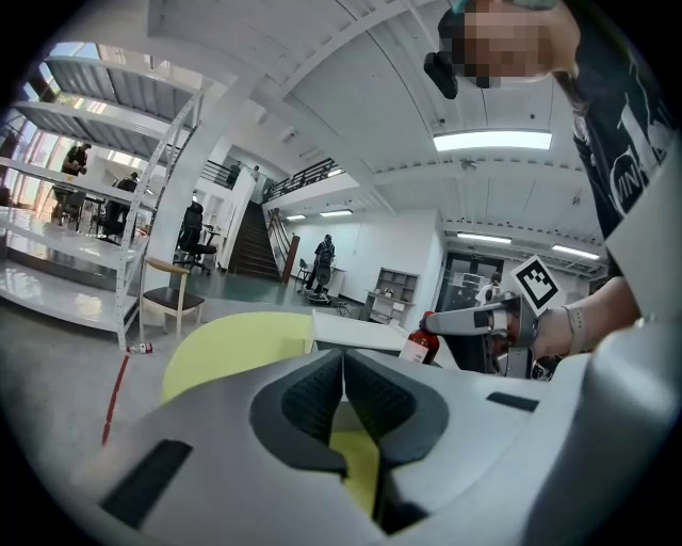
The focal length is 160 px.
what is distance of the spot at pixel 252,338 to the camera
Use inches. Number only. 12.5
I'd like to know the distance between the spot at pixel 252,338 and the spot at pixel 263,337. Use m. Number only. 0.029
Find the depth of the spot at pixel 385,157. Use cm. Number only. 216.8
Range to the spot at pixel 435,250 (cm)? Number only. 337.5
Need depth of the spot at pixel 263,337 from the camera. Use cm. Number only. 34.0
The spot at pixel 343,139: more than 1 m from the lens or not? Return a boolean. True
